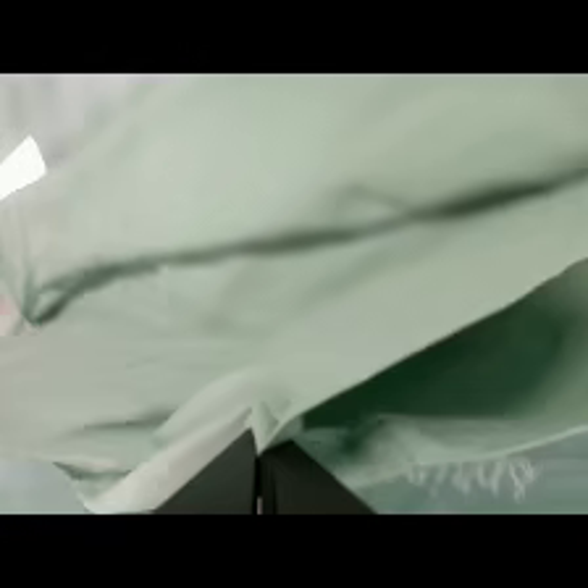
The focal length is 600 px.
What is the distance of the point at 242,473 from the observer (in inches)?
6.07

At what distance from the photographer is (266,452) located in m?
0.172

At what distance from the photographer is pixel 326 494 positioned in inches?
5.55

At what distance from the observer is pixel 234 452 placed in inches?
6.66
